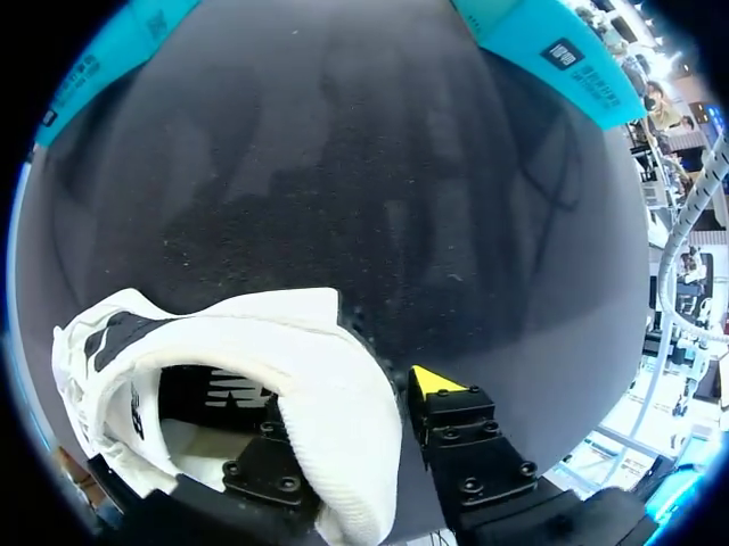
Given the spot at pixel 432,449 and the spot at pixel 367,80, the farther one from the lens is the spot at pixel 367,80.
From the lens, the spot at pixel 401,98 is about 15.1 centimeters away.
Of the spot at pixel 279,122 and the spot at pixel 568,178, the one farther from the camera is the spot at pixel 568,178.
Out of the spot at pixel 524,273 and the spot at pixel 185,340, closest to the camera is the spot at pixel 185,340.
